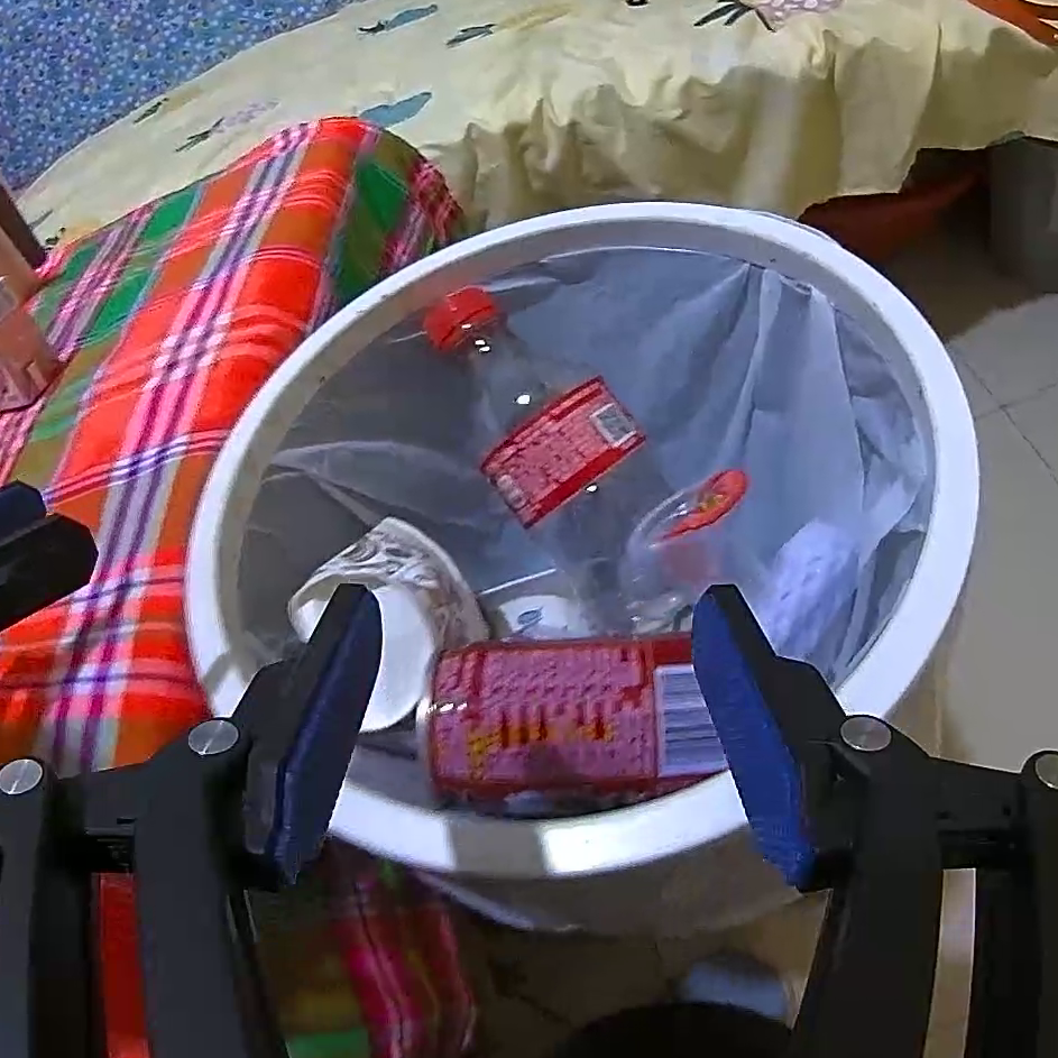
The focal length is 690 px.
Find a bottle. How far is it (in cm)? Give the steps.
Pixel: (569, 468)
Edges: (498, 491), (622, 405)
Size in the image = sqrt((622 - 498)^2 + (491 - 405)^2) = 151 px
True size: about 5.6 cm
Depth = focal length * true size / size in the image = 690 * 5.6 / 151 = 25.6 cm
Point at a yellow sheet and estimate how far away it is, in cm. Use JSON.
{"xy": [550, 93], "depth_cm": 59.3}
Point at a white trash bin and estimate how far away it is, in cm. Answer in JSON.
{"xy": [550, 883], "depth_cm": 12.1}
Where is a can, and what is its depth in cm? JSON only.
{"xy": [562, 726], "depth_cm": 16.2}
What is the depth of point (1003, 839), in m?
0.06
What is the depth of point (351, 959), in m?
0.18
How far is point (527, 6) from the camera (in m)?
0.90
